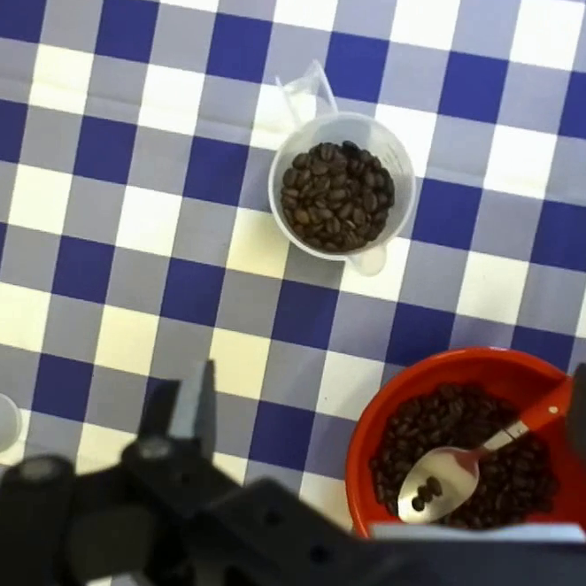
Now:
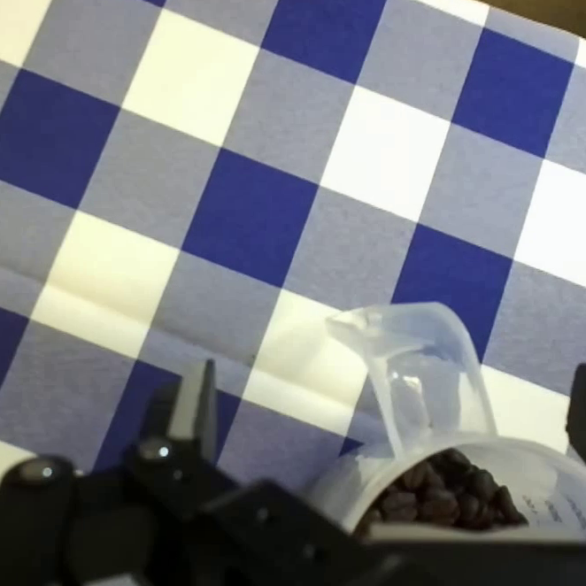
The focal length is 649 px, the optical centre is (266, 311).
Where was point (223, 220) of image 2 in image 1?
[225, 57]
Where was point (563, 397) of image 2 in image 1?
[428, 117]
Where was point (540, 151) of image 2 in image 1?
out of view
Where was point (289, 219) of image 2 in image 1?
[260, 48]
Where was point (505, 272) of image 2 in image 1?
[387, 52]
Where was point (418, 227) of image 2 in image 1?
[333, 37]
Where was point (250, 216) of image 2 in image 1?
[240, 51]
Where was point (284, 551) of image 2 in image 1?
on the gripper
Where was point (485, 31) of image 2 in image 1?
out of view
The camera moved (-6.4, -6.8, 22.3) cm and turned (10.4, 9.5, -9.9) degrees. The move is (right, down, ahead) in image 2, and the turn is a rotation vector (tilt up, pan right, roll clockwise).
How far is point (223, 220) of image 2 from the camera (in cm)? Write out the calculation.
Match in image 1: (225, 57)
Lens distortion: small
With the camera's turn undone = (225, 57) rotated by (-10.4, -9.5, 9.9) degrees = (154, 169)
Shift in x = 154 − 223 = -69 px
Pixels from centre = 154 − 266 = -112 px
Depth = (focal length × move right − pixels from centre × move ahead) / shift = (649 × (-6.4) − (-112) × 22.3) / (-69) = (-4153.6 − (-2497.6)) / (-69) = -1656 / (-69) = 24.0 cm
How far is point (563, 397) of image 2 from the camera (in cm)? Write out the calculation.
Match in image 1: (428, 117)
Lens distortion: small
With the camera's turn undone = (428, 117) rotated by (-10.4, -9.5, 9.9) degrees = (333, 263)
Shift in x = 333 − 563 = -230 px
Pixels from centre = 333 − 266 = 67 px
Depth = (focal length × move right − pixels from centre × move ahead) / shift = (649 × (-6.4) − 67 × 22.3) / (-230) = (-4153.6 − 1494.1) / (-230) = -5647.7 / (-230) = 24.6 cm
